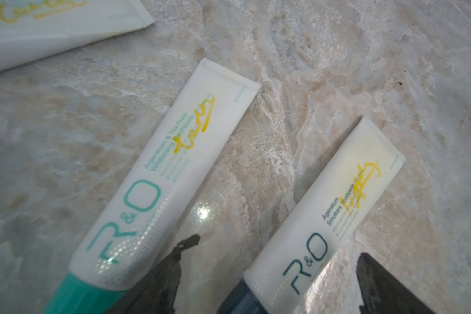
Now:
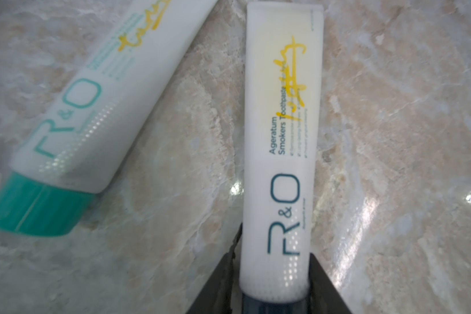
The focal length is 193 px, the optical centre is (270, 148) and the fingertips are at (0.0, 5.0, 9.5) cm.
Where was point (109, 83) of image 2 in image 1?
[168, 185]
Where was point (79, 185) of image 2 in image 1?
[129, 284]
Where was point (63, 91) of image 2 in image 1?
[123, 190]
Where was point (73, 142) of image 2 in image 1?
[135, 246]
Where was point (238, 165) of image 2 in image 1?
[262, 249]
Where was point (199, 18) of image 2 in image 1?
[237, 120]
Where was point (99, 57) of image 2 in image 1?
[156, 158]
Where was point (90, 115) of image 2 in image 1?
[150, 218]
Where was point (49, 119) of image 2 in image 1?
[112, 222]
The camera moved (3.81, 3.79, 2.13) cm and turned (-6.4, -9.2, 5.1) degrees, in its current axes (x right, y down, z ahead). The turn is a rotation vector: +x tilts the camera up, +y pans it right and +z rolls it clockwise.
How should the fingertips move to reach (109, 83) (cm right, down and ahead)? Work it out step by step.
In image 1: (168, 185)
Lens distortion: small
Corrected for the turn = (168, 185) rotated by (6.4, 9.2, -5.1) degrees = (208, 168)
Parallax in x = 208 - 109 = 99 px
Pixels from centre = 208 - 270 = -62 px
Depth = (focal length * move right - pixels from centre * move ahead) / parallax = (193 * 3.81 - (-62) * 2.13) / 99 = (735.33 - (-132.06)) / 99 = 867.39 / 99 = 8.8 cm
Right of the camera ~ -7.3 cm
Down from the camera ~ -2.8 cm
Offset = (right, down, depth) - fingertips = (-7.3, -2.8, 8.8) - (0.0, 5.0, 9.5) = (-7.3, -7.8, -0.7) cm
Is that point where the fingertips would close? no
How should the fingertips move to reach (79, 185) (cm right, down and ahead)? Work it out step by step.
In image 1: (129, 284)
Lens distortion: small
Corrected for the turn = (129, 284) rotated by (6.4, 9.2, -5.1) degrees = (189, 253)
Parallax in x = 189 - 79 = 110 px
Pixels from centre = 189 - 270 = -81 px
Depth = (focal length * move right - pixels from centre * move ahead) / parallax = (193 * 3.81 - (-81) * 2.13) / 110 = (735.33 - (-172.53)) / 110 = 907.86 / 110 = 8.3 cm
Right of the camera = (x - centre x) * depth / focal length = (79 - 270) * 8.3 / 193 = -8.2 cm
Down from the camera = (y - centre y) * depth / focal length = (185 - 148) * 8.3 / 193 = 1.6 cm
Offset = (right, down, depth) - fingertips = (-8.2, 1.6, 8.3) - (0.0, 5.0, 9.5) = (-8.2, -3.4, -1.2) cm
Is that point where the fingertips would close? no
